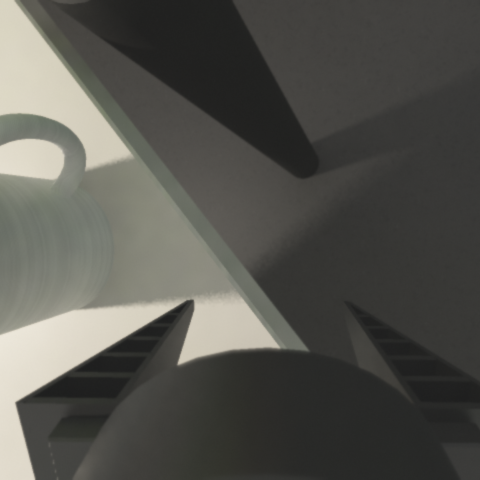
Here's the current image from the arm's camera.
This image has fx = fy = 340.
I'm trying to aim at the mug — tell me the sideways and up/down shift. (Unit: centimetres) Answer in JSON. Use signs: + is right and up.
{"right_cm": -10.5, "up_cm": 2.8}
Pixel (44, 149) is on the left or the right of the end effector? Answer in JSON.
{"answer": "left"}
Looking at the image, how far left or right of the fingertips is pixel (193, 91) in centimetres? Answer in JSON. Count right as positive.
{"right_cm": -6.6}
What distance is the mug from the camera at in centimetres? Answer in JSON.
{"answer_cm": 14.5}
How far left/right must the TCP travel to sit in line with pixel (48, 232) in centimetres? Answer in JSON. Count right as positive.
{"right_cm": -10.1}
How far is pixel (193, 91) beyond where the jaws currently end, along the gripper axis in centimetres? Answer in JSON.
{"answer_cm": 19.6}
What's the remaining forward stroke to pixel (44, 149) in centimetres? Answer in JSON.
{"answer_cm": 8.4}
